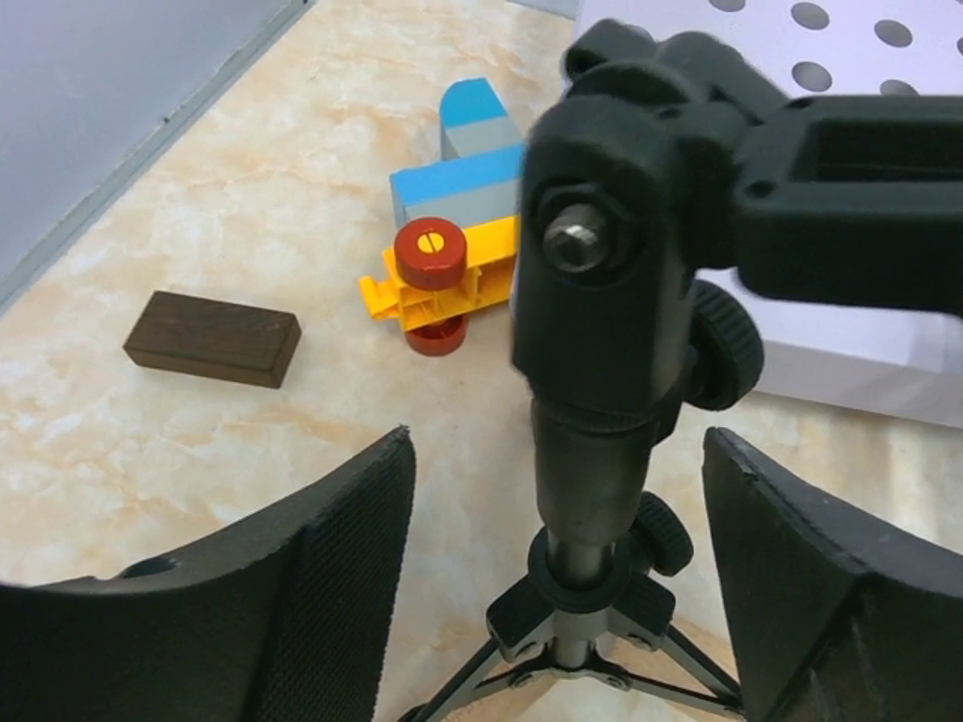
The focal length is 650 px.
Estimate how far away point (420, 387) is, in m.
0.275
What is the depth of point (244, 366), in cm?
25.6
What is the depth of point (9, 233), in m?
0.328
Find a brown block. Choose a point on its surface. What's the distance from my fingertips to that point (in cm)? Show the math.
Where the fingertips would meet: pixel (559, 445), depth ≈ 14.9 cm
Brown block: pixel (212, 339), depth ≈ 25.9 cm
Ahead = object depth - fingertip depth = 25.9 - 14.9 = 11.0 cm
Right of the fingertips ≈ -13.9 cm
Down from the fingertips ≈ -2.8 cm
Straight-line distance = √(ahead² + right² + down²) = √(11.0² + (-13.9)² + (-2.8)²) = 17.9 cm
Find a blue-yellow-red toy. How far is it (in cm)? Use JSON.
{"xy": [455, 226], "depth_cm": 24.4}
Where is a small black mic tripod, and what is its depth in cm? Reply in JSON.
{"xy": [595, 453], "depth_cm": 11.9}
